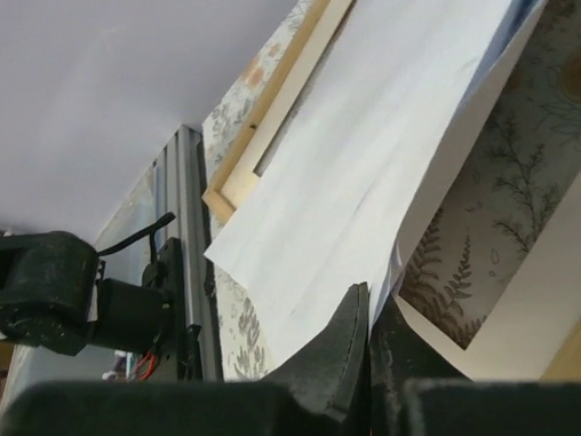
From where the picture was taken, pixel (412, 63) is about 35.0 cm away.
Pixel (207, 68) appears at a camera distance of 66.9 cm.
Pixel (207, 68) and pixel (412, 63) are 38.1 cm apart.
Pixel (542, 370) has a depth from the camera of 19.9 cm.
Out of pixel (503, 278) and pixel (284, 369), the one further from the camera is pixel (503, 278).
